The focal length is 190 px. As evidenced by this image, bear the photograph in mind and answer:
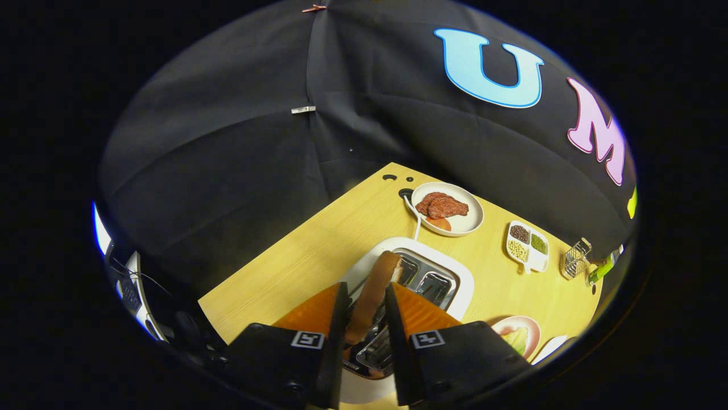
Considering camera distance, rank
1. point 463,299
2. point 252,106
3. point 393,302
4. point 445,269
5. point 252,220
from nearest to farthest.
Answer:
point 393,302
point 463,299
point 445,269
point 252,106
point 252,220

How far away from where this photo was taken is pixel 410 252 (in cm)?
19.0

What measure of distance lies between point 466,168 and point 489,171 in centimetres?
8.5

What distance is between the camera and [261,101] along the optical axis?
43.0cm

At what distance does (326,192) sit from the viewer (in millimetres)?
878

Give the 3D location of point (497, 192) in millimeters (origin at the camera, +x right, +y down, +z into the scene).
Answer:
(439, -78, 526)

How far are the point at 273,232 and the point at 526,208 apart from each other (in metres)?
1.00

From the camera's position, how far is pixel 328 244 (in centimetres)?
40.3

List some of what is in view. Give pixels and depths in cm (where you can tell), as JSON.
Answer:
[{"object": "white cable", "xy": [417, 229]}, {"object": "white plate", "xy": [477, 219], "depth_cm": 44.6}, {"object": "pink plate", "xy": [532, 327]}, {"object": "wooden table", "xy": [296, 267], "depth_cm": 35.2}, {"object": "small wire basket", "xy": [576, 257]}, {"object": "white toaster", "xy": [455, 273], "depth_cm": 16.7}]

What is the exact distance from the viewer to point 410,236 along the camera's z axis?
1.385 feet

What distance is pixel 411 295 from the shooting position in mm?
116

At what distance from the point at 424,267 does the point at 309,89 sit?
0.76m

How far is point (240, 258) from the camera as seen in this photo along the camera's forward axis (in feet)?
2.05

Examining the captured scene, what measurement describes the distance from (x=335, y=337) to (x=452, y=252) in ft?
1.24

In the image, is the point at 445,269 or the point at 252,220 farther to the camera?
the point at 252,220

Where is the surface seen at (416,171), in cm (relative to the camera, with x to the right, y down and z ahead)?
(17.2, -17.3, 65.7)

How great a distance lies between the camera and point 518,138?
36.9 cm

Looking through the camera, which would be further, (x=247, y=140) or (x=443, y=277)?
(x=247, y=140)
